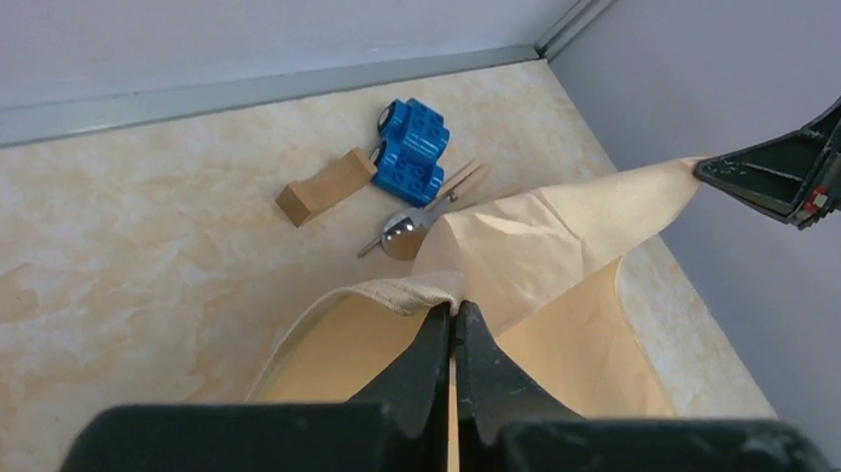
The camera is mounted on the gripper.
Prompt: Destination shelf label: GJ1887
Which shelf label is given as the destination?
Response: The destination shelf label is GJ1887.

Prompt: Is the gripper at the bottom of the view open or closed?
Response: It is closed, pinching the cloth.

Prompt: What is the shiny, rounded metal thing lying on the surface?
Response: A metal spoon

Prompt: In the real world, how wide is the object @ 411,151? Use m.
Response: 0.054

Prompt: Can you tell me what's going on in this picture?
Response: A robot gripper pinches a piece of beige cloth while another gripper holds it at the right, above a marbled surface with a few small objects on it.

